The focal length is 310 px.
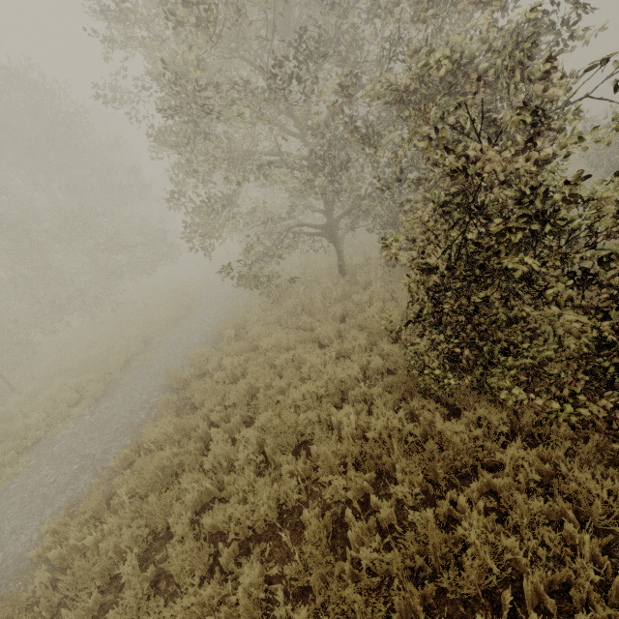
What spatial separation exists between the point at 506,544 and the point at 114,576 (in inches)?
199

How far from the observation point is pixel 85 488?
20.0ft

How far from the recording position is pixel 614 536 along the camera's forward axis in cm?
292

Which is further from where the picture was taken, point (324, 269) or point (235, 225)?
point (324, 269)

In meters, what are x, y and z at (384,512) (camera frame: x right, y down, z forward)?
(0.93, 2.50, 3.83)

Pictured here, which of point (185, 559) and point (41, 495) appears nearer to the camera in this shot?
point (185, 559)

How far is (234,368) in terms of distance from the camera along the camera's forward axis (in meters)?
8.13

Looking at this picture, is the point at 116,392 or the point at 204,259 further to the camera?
the point at 204,259

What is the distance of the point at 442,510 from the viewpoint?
3.63 metres

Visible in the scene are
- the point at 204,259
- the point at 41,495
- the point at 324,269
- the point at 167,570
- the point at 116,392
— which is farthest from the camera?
the point at 204,259

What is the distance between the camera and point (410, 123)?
503cm

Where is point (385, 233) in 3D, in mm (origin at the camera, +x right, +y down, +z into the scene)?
(2367, -2367, 9648)

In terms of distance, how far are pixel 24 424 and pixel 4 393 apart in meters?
3.97

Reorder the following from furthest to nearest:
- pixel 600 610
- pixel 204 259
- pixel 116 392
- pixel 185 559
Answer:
pixel 204 259 > pixel 116 392 > pixel 185 559 > pixel 600 610

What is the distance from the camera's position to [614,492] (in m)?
3.15

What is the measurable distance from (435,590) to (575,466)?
6.47 ft

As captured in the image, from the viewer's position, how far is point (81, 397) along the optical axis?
10250mm

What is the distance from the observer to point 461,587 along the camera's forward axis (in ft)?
9.96

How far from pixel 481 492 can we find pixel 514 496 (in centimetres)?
53

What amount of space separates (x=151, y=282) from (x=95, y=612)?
2561 cm

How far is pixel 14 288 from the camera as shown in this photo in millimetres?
14539

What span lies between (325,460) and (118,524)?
333 cm

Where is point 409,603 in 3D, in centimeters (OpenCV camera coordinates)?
(97, 284, 299)
